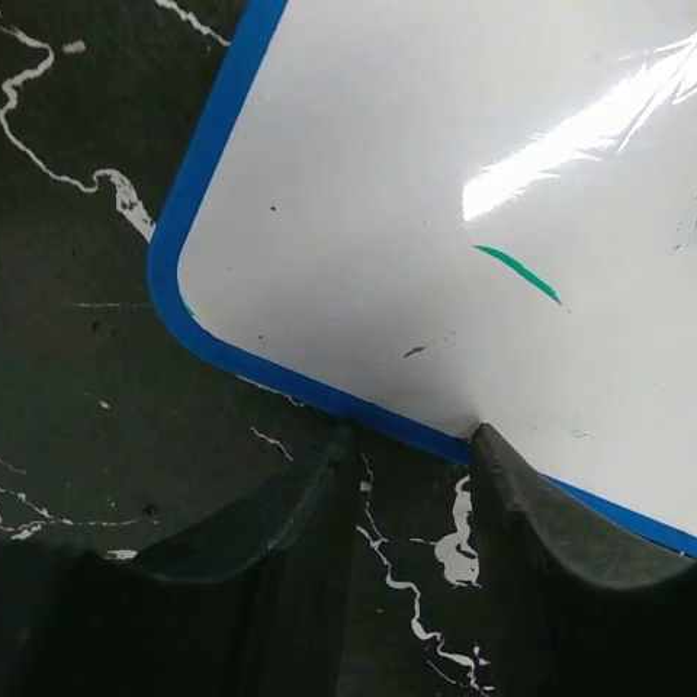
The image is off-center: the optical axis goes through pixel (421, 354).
Q1. Give the coordinates of the small green stroke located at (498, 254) relative to where the fingertips meet when the gripper is closed, in centimeters, camera axes x right, y up, z backward.
A1. (1.9, 3.9, 1.7)

